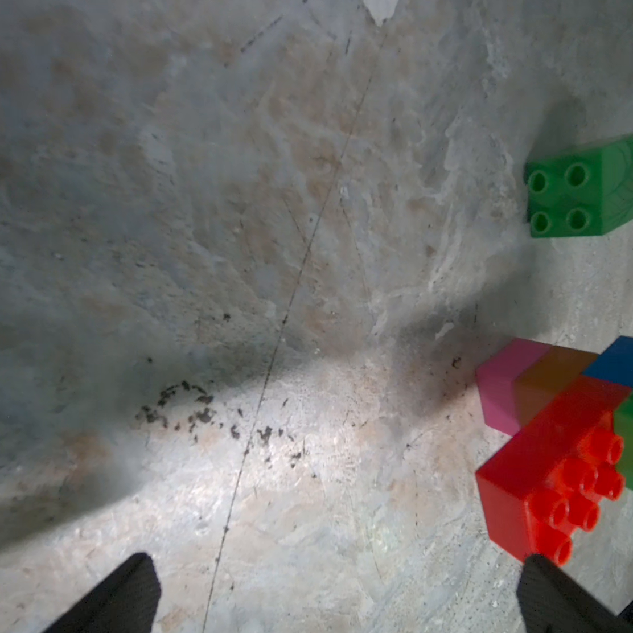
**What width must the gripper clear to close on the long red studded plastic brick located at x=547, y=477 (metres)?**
0.036

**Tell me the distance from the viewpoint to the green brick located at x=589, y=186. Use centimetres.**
15.4

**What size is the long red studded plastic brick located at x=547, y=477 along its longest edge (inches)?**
2.7

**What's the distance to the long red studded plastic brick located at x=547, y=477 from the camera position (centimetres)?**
11.8

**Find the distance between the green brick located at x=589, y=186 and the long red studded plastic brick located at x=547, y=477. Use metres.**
0.111

